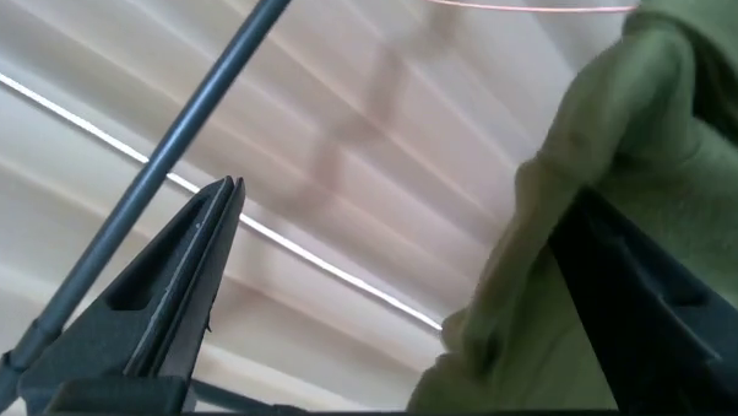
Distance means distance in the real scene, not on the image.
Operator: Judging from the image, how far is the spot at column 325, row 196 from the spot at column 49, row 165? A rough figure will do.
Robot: 17 in.
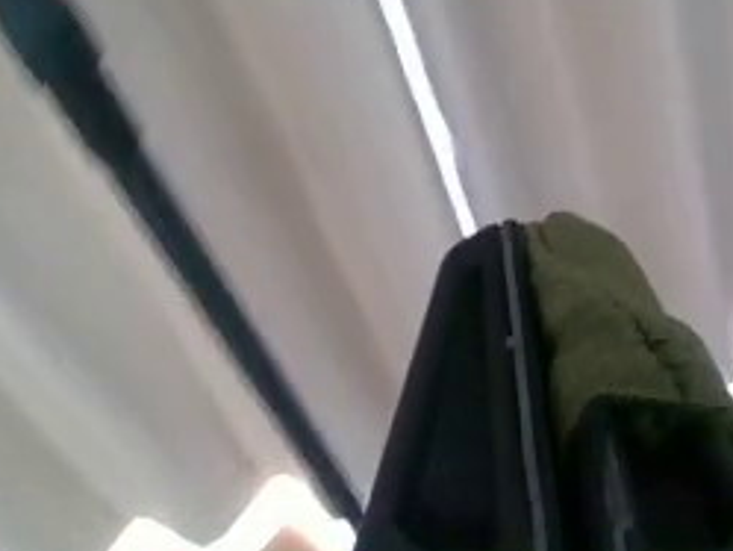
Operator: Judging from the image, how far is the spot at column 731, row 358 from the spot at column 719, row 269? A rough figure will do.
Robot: 6 in.
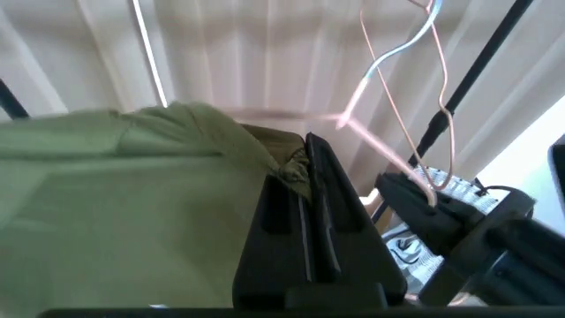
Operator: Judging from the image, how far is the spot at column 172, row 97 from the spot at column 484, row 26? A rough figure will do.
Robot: 36 in.
